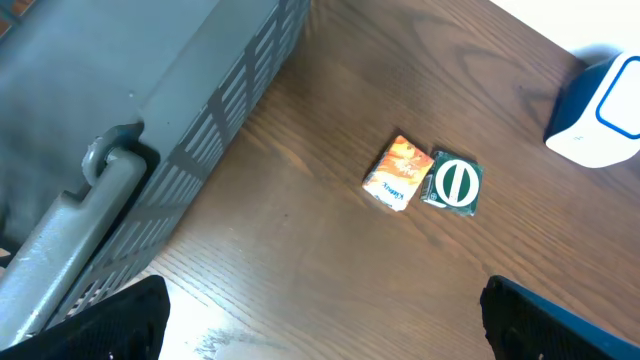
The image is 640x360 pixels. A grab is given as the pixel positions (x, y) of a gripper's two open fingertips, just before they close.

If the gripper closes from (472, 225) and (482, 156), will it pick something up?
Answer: No

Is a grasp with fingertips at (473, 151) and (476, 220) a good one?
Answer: No

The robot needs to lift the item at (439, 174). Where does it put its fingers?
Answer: [[413, 207], [429, 144]]

